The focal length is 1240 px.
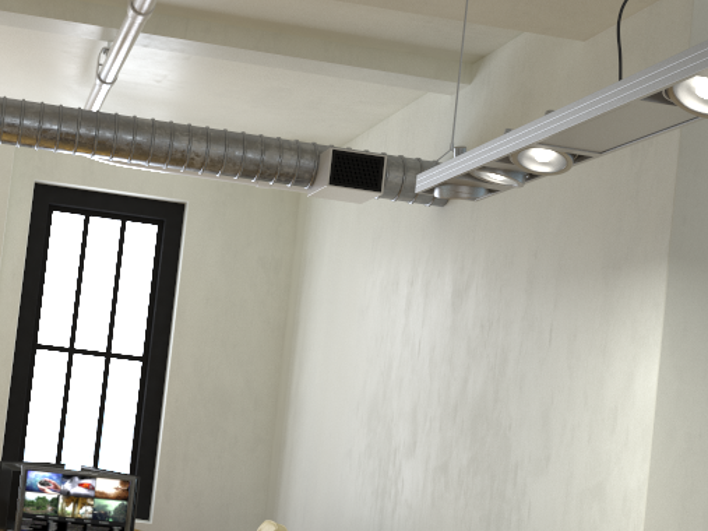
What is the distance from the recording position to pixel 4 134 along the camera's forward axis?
8201 millimetres

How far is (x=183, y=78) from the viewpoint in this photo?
32.8 ft

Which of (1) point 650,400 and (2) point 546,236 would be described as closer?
(1) point 650,400

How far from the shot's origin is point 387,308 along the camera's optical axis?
33.0ft

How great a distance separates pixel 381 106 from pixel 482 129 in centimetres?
180

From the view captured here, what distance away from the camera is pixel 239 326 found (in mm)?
12759

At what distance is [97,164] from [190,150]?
4.18 meters

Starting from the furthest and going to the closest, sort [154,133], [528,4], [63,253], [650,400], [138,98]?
1. [63,253]
2. [138,98]
3. [154,133]
4. [528,4]
5. [650,400]

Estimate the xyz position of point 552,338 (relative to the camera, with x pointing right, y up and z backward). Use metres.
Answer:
(1.10, -0.43, -7.37)

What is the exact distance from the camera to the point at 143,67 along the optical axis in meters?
9.77

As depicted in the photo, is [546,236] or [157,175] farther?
[157,175]

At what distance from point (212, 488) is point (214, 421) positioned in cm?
69

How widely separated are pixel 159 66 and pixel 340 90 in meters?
1.43

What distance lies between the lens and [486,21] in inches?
289

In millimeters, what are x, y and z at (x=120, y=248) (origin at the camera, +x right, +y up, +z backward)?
(-2417, 193, -12756)

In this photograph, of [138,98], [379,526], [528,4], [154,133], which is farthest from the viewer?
[138,98]

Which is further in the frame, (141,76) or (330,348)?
(330,348)

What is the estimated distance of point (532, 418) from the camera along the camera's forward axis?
7445 millimetres

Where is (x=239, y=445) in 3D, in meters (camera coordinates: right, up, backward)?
(-1.17, -1.84, -12.63)

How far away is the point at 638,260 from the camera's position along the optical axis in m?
6.64

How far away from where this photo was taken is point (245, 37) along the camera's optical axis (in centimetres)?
863

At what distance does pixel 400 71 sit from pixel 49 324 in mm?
12143

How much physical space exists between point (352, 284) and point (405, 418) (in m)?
1.96
